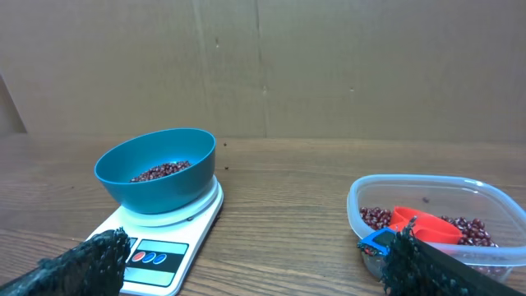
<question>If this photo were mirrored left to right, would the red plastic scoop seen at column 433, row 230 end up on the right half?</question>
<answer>no</answer>
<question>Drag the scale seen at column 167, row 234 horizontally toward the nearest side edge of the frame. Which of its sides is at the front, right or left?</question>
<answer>left</answer>
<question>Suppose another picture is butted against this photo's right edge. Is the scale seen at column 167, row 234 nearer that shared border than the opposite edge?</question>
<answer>no</answer>
